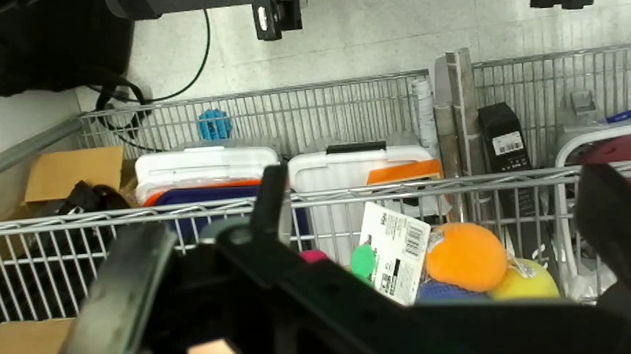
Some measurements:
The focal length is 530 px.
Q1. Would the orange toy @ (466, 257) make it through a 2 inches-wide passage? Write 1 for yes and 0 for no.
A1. 0

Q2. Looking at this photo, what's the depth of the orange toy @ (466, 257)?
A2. 20.8 inches.

